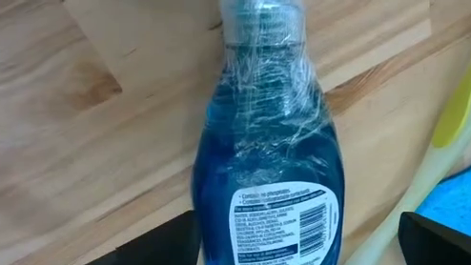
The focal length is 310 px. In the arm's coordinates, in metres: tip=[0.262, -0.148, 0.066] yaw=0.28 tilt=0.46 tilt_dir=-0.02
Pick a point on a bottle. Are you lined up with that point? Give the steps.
Bottle: pixel (268, 206)
Spot straight below the gripper: (280, 198)
Error right in the picture ≈ -0.005 m
Error up in the picture ≈ -0.003 m
Picture right, in the arm's axes = (cos(yaw), sin(yaw)) = (cos(0.28), sin(0.28)) = (0.961, 0.276)
Picture up, in the arm's axes = (-sin(yaw), cos(yaw)) = (-0.276, 0.961)
Move = error right × picture right + error up × picture up = -0.005 × (0.961, 0.276) + (-0.003) × (-0.276, 0.961) = (-0.004, -0.004) m
New position = tip + move = (0.262, -0.148) + (-0.004, -0.004) = (0.258, -0.152) m
Distance to move = √((-0.004)² + (-0.004)²) = 0.006 m
Lined up (within 0.02 m)? 0.006 < 0.02, so yes
